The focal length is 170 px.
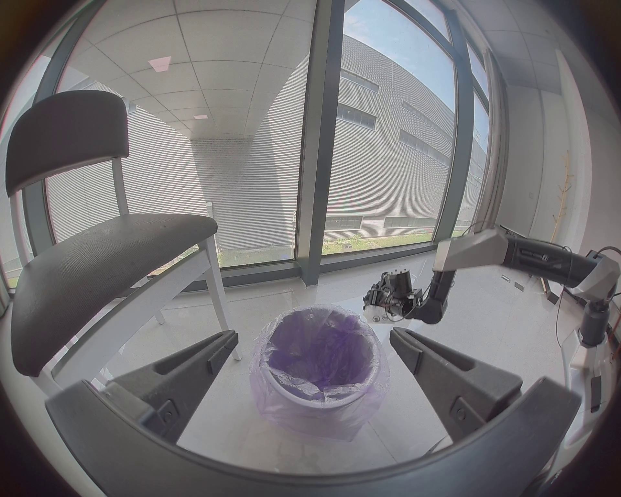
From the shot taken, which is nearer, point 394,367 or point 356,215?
point 394,367

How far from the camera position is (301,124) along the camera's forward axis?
648 mm

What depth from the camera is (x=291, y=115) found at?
0.616 meters

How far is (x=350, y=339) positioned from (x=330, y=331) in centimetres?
5.1

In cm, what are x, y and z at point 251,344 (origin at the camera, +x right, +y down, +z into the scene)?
(-20.0, 32.3, 50.2)

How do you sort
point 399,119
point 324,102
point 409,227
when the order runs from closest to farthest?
point 324,102 < point 399,119 < point 409,227

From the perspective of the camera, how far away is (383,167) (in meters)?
0.907

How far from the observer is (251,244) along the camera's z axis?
2.583ft

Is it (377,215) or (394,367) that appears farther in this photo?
(377,215)

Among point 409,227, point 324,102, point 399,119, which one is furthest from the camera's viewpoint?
point 409,227

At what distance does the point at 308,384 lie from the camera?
0.713ft

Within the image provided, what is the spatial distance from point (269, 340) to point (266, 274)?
1.738 ft

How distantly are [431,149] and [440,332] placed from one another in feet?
4.194

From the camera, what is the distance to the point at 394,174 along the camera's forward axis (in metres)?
0.959

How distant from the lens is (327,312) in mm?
381

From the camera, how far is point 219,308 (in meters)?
0.334

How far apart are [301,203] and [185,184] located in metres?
0.511

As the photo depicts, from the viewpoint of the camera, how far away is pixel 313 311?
0.382m

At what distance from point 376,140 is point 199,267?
40.36 inches

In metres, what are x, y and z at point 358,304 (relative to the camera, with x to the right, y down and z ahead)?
(0.221, 0.256, 0.736)

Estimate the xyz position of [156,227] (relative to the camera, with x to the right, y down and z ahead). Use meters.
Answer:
(-0.234, -0.032, 0.197)

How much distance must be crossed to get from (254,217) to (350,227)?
559mm

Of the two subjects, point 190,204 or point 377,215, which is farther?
point 377,215
